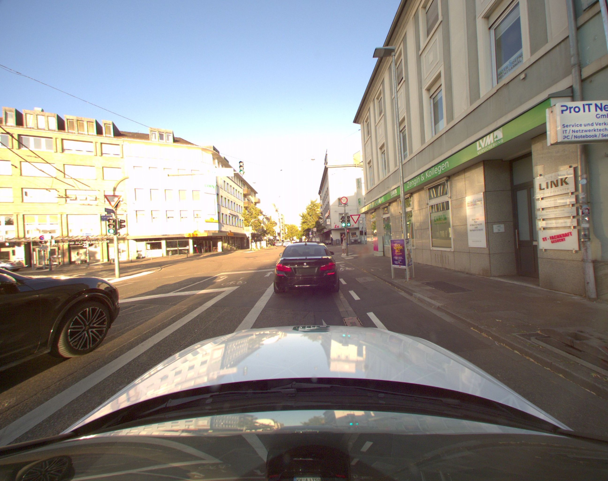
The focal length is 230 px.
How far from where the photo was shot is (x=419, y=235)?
33.5 feet

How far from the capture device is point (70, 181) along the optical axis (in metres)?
28.9

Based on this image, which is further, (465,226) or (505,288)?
(465,226)

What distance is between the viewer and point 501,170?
6420mm

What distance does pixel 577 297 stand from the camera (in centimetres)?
419

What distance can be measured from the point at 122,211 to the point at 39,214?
8.14m

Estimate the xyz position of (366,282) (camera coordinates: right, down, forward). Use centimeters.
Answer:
(192, 141, 744)

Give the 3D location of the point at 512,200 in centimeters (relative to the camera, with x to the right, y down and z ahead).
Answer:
(570, -105, 635)

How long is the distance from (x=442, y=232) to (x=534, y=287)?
13.0 feet

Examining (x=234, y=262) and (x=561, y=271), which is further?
(x=234, y=262)

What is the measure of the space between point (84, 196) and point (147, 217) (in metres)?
7.22

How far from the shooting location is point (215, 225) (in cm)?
3667

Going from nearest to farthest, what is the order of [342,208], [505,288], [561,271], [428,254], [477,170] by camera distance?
[561,271] < [505,288] < [477,170] < [428,254] < [342,208]

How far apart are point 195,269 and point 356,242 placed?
3699 cm

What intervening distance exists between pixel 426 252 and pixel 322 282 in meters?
6.11

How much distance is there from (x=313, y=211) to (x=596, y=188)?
47.3 metres

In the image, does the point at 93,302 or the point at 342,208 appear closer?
the point at 93,302

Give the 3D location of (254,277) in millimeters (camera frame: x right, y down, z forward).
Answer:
(-2293, 1607, 9676)

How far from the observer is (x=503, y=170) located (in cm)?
642

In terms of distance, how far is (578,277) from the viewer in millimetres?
4242

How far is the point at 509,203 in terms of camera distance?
639cm

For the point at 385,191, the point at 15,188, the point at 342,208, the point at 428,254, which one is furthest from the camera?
the point at 342,208

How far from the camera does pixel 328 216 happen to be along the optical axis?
51404 millimetres
